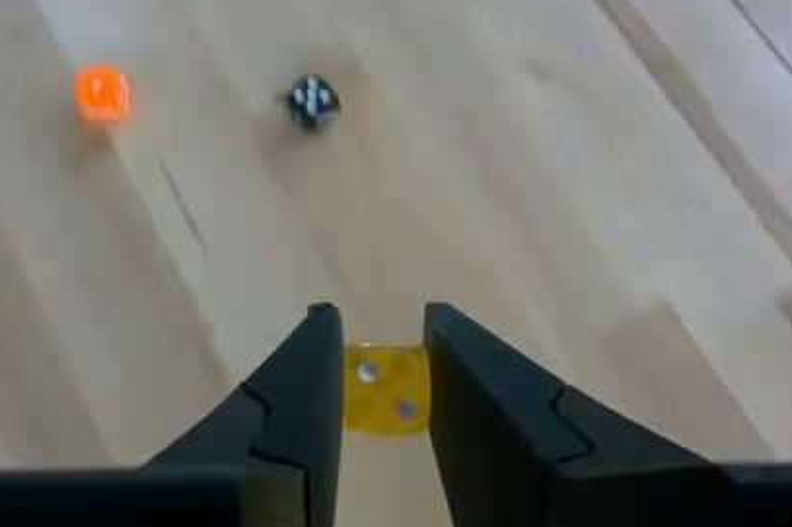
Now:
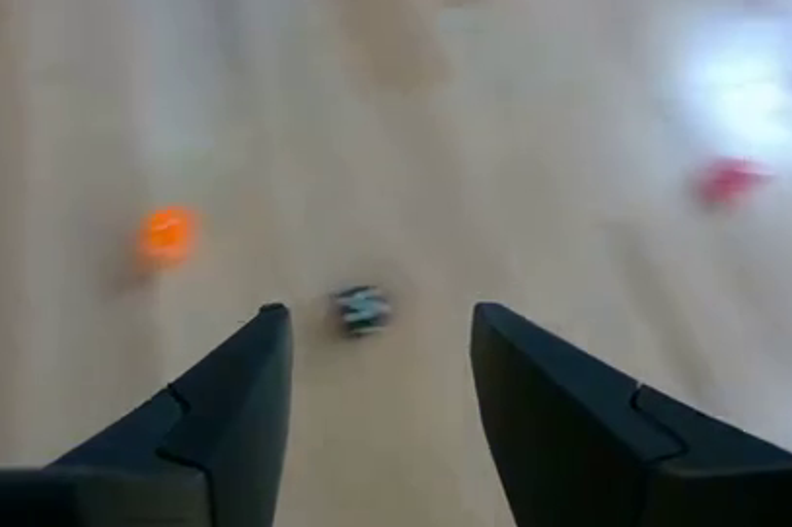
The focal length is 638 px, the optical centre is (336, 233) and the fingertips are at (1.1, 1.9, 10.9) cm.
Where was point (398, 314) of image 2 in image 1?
[349, 98]
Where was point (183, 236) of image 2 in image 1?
[123, 92]
